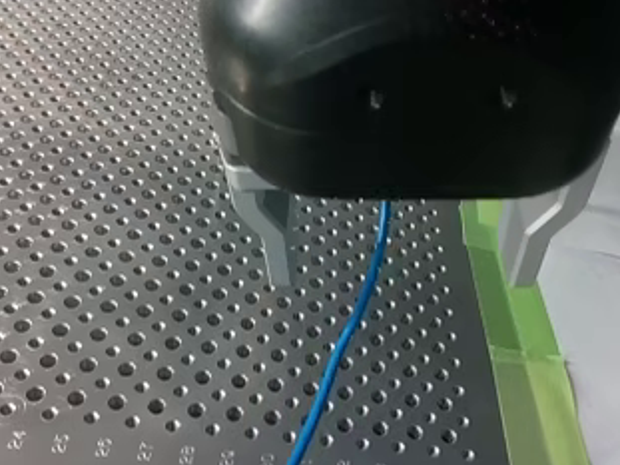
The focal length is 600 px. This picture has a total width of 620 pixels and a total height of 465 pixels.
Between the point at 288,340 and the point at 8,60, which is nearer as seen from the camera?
the point at 288,340

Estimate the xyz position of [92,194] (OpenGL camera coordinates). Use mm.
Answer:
(-146, 25, -423)

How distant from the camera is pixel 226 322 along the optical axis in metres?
0.365

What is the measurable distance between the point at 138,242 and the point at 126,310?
55 millimetres

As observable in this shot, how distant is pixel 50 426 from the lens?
305mm

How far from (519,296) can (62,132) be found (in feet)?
1.158

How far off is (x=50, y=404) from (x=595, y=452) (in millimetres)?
301

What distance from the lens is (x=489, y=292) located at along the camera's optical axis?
41.8cm

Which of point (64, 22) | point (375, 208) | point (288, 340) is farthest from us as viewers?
point (64, 22)

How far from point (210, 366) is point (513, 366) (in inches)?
7.39

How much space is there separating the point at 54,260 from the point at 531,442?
301 mm

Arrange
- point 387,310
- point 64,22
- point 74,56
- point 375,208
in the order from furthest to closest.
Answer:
point 64,22 > point 74,56 > point 375,208 > point 387,310

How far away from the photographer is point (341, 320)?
1.243 ft

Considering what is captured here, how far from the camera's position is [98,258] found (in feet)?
1.262

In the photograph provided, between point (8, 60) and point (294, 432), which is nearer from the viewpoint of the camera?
point (294, 432)

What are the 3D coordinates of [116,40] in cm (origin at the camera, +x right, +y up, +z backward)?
(-17.2, 17.1, -56.5)

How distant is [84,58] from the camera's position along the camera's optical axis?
53.6 cm

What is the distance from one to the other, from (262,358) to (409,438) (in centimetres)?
9.5

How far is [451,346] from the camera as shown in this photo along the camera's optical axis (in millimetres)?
378

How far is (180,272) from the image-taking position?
38.6 cm

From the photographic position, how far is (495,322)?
399mm

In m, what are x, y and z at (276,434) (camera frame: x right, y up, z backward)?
(-0.018, -0.106, -0.319)

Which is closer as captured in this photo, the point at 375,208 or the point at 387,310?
the point at 387,310
